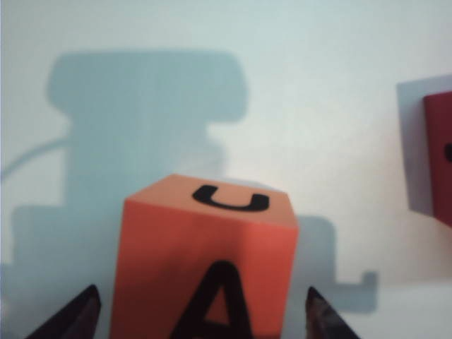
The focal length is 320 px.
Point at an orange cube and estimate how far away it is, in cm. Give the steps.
Pixel: (207, 245)
Edge pixels: (119, 254), (290, 271)
Apparent size = sqrt((290 - 119)**2 + (271 - 254)**2) = 172 px
Real size ~ 5.1 cm
Depth = focal length * real size / apparent size = 320 * 5.1 / 172 = 9.5 cm
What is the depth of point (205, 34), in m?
0.135
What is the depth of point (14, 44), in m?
0.145
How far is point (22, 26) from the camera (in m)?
0.143
